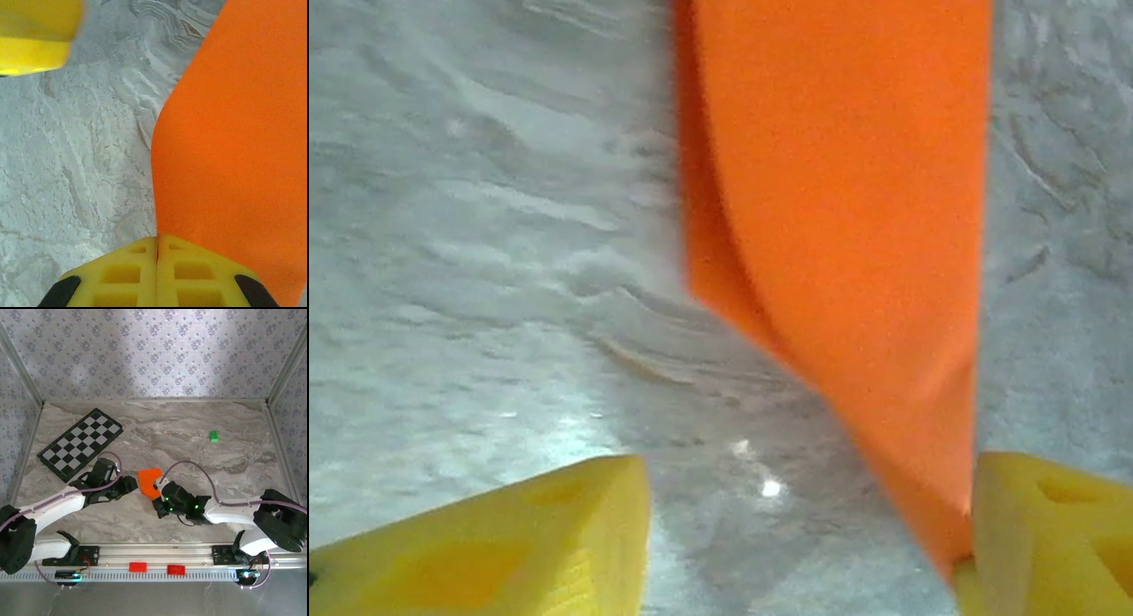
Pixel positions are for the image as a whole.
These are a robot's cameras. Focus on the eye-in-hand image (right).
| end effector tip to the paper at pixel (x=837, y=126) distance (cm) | 10 |
